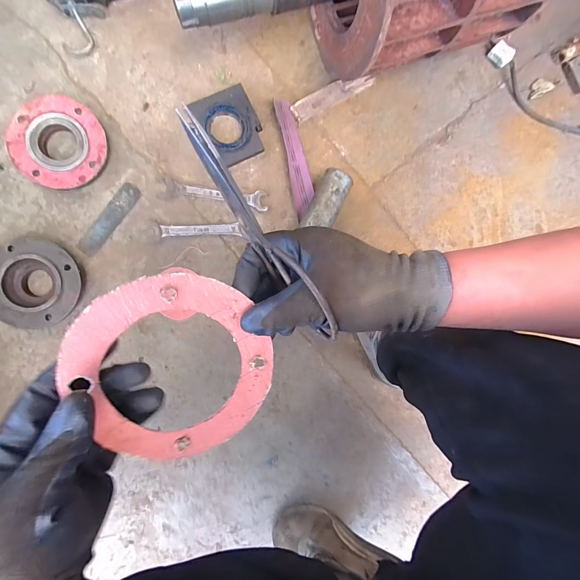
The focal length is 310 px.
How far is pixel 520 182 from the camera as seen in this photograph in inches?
27.24

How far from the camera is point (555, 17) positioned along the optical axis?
28.03 inches

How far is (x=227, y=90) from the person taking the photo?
0.582m

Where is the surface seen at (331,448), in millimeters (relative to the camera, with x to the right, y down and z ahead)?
(87, 333, 645)

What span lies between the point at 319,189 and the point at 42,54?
0.558 metres

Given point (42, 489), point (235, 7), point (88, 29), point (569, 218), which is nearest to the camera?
point (42, 489)

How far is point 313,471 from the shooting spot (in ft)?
2.100

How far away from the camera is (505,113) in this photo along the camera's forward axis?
683 millimetres

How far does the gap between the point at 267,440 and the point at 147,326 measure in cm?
32.9

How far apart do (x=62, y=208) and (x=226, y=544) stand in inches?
28.26

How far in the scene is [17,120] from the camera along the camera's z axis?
1.725ft

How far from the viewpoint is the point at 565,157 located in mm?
710

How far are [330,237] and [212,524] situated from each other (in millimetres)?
654

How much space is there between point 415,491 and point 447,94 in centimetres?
86.3

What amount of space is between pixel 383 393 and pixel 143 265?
0.549 m

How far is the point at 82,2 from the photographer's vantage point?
544 mm

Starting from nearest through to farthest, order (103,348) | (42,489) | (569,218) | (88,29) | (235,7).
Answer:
(42,489) < (103,348) < (235,7) < (88,29) < (569,218)

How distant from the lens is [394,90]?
0.648m

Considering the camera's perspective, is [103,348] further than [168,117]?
No

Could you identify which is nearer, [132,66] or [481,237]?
[132,66]

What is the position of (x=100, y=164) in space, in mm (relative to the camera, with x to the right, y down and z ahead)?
(-339, -225, 550)

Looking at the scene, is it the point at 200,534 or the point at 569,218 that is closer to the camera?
the point at 200,534

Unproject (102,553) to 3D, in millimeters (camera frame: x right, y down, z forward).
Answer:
(-352, 495, 579)
